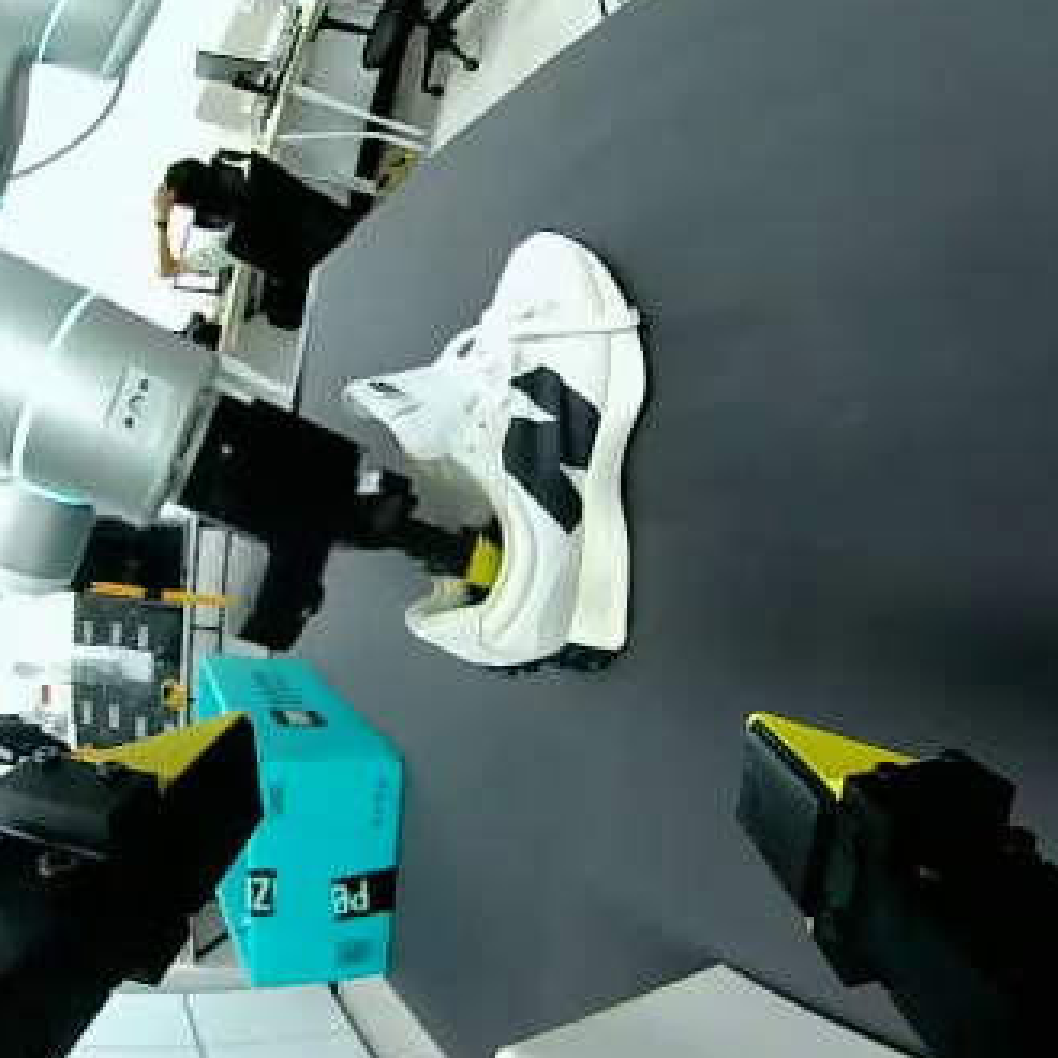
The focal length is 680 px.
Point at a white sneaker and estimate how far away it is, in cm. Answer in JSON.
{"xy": [525, 406], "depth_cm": 38.7}
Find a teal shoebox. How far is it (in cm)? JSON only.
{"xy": [303, 895], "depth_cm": 55.9}
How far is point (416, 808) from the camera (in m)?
0.594
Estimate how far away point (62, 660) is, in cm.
275.5
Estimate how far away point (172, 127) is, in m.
3.032
